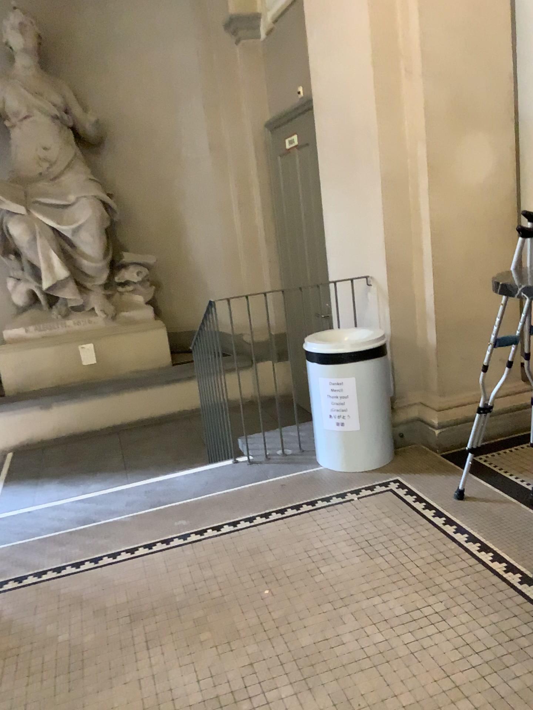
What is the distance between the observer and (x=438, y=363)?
3.36 metres

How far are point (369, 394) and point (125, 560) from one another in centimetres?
147

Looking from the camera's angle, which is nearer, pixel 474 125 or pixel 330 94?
pixel 474 125

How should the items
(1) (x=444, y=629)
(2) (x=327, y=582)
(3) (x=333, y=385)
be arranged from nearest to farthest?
(1) (x=444, y=629)
(2) (x=327, y=582)
(3) (x=333, y=385)

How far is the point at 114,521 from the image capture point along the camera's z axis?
2982 millimetres

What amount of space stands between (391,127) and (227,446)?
6.77 feet

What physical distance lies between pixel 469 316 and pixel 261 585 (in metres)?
1.90

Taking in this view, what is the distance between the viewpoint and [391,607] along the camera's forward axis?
6.90ft

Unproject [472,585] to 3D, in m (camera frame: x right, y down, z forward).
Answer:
(0.75, 0.85, 2.17)

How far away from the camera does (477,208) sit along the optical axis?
3252 mm

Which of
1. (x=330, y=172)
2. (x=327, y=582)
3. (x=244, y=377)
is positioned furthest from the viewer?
(x=330, y=172)

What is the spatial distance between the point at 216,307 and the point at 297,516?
4.09ft

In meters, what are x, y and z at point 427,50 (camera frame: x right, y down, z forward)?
(0.81, -1.54, 3.02)

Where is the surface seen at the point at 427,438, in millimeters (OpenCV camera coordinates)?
(907, 484, 3365)

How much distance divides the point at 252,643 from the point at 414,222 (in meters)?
2.29

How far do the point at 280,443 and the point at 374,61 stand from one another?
2231 millimetres

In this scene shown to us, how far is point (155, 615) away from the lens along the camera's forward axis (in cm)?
222

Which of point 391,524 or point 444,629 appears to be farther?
point 391,524

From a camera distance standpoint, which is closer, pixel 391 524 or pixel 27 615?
pixel 27 615

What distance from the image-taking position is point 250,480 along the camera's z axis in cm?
331

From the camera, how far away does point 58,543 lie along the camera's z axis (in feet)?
9.29

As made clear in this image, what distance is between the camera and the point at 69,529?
9.68 ft

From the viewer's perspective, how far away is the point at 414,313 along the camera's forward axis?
11.1ft
